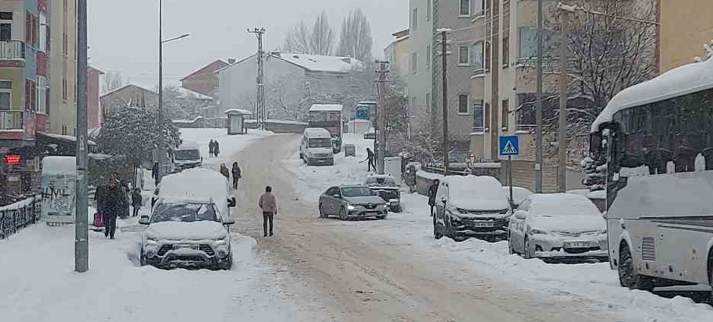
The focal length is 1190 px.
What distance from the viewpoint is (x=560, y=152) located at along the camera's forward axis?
37.2 meters

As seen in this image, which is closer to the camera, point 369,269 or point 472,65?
point 369,269

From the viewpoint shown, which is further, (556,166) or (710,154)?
(556,166)

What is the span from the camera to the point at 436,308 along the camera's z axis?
701 inches

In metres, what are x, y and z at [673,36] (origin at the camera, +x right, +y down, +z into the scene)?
(10.66, -4.17, 40.56)

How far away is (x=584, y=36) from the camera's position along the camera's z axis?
149ft

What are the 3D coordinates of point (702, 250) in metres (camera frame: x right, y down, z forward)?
(4.96, 1.28, 17.24)

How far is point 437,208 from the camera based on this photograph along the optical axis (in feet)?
121

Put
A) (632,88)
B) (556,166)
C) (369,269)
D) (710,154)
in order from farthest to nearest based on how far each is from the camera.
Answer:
1. (556,166)
2. (369,269)
3. (632,88)
4. (710,154)

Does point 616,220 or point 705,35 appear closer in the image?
point 616,220

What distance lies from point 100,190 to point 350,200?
592 inches

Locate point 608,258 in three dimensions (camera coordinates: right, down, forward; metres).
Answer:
(5.34, 2.07, 25.36)

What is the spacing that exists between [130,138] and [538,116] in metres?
27.0

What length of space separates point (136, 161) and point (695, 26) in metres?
28.7

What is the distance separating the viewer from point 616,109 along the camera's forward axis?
22.1 m

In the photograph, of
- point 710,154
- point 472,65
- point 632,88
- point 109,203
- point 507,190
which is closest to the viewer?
point 710,154

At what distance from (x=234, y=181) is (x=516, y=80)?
70.0 ft

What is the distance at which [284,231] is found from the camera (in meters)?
40.2

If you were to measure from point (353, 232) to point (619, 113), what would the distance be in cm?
1881

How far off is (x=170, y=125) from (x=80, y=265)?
5067 centimetres

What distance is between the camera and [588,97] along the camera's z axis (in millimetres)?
46461

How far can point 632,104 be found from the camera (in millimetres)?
21004

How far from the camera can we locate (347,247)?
3260cm
